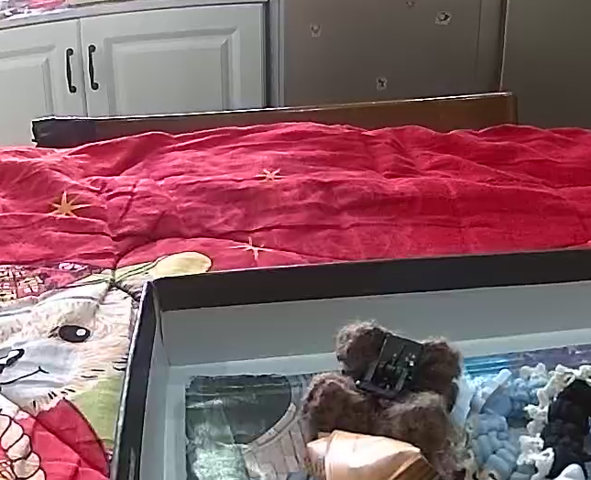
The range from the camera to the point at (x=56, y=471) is 21 cm.
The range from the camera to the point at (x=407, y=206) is 40 cm.
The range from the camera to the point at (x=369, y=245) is 37 cm.
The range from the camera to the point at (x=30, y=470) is 21 cm.
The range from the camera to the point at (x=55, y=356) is 27 cm.
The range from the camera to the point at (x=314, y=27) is 128 cm.
